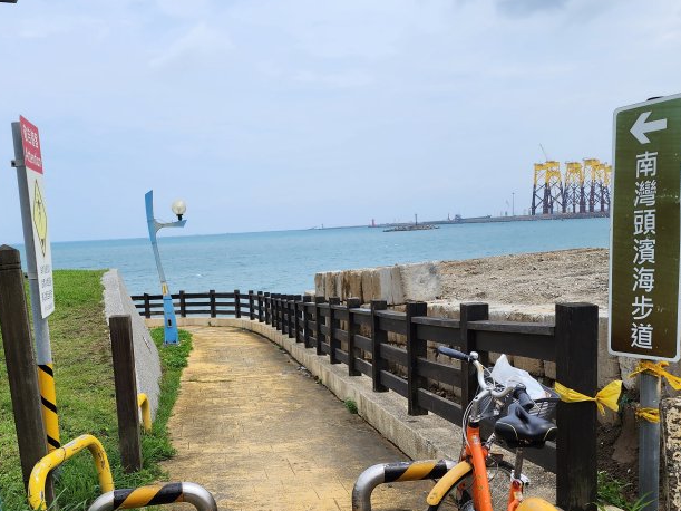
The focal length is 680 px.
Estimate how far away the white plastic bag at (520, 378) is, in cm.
313.3
